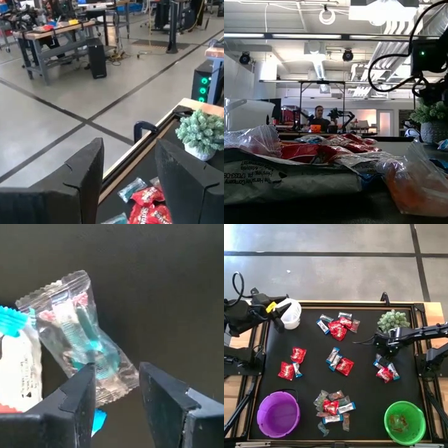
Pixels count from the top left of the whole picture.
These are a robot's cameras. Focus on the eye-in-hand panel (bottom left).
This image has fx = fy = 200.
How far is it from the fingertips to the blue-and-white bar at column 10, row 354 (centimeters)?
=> 5.8
